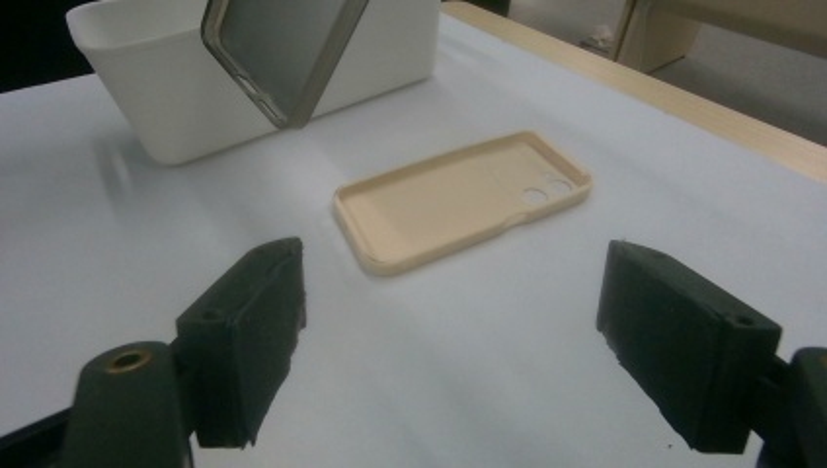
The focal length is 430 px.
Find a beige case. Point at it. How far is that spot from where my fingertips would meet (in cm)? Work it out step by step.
Where the fingertips would meet: pixel (446, 258), depth ≈ 11.2 cm
Beige case: pixel (459, 199), depth ≈ 29.2 cm
Forward = object depth - fingertip depth = 29.2 - 11.2 = 18.0 cm
Right of the fingertips ≈ 2.3 cm
Down from the fingertips ≈ -3.0 cm
Straight-line distance = √(forward² + right² + down²) = √(18.0² + 2.3² + (-3.0)²) = 18.4 cm
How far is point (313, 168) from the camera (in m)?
0.320
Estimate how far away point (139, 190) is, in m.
0.306
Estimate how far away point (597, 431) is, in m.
0.186
